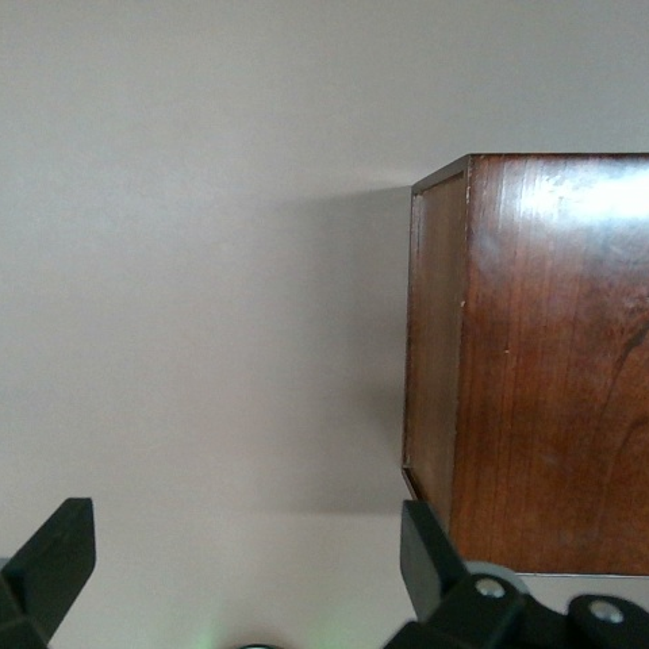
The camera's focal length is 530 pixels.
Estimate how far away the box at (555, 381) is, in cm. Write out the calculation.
True span ≈ 33.8 cm
Edges: (555, 154), (555, 571)
Span in pixels = 571 − 154 = 417 px
Distance from the camera = focal length × true span / span in pixels = 530 × 33.8 / 417 = 43.0 cm
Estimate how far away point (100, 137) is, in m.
0.61
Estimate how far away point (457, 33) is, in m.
0.57
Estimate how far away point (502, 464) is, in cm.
42.5
